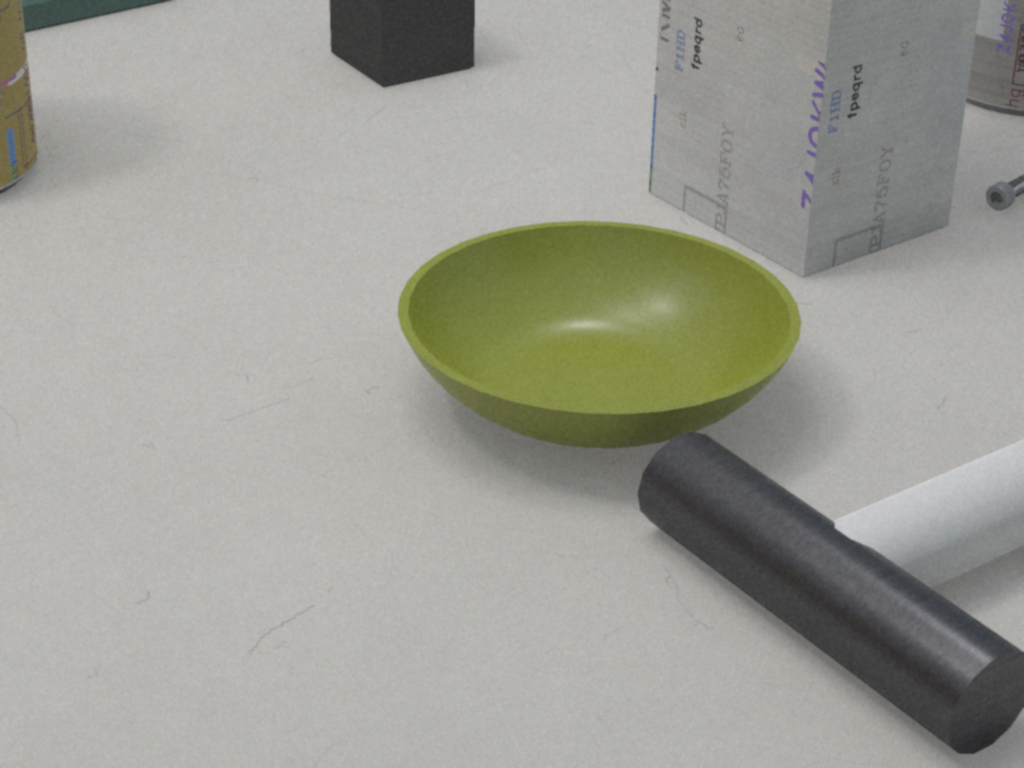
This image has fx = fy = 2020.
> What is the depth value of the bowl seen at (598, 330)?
61.2 centimeters
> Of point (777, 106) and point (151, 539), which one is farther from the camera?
point (777, 106)
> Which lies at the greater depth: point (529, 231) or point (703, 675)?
point (529, 231)
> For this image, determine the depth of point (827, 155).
63.5 centimeters
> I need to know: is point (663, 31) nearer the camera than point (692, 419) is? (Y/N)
N
